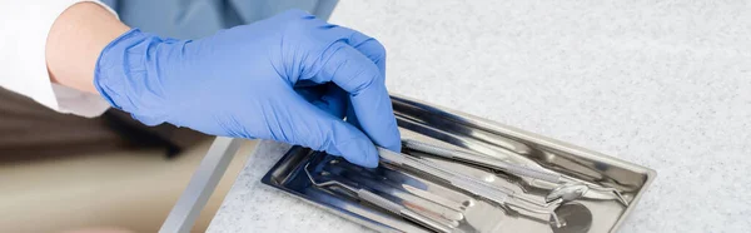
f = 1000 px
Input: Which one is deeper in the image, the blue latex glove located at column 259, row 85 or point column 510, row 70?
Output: Point column 510, row 70.
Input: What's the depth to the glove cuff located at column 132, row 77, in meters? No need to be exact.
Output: 0.62m.
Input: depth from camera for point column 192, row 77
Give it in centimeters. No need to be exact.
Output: 60cm.
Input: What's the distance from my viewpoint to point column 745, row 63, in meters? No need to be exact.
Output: 0.67m.
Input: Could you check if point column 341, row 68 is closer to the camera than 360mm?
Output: Nope.
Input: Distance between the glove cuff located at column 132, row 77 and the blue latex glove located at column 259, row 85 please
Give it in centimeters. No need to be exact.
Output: 9cm.
